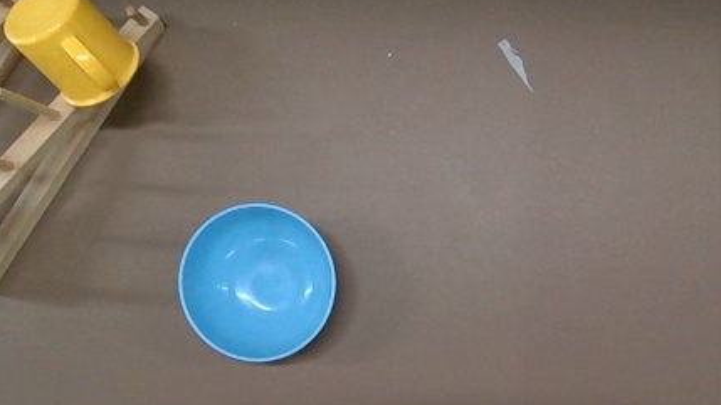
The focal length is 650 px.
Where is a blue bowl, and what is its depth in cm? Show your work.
Position in the image: (256, 264)
Endpoints: (178, 283), (335, 283)
Apparent size = 335 − 178 = 157 px
Actual size ≈ 13.4 cm
Depth = focal length × actual size ÷ apparent size = 650 × 13.4 ÷ 157 = 55.5 cm
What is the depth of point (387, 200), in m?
0.593
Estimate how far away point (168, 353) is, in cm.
60.1
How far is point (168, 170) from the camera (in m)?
0.597
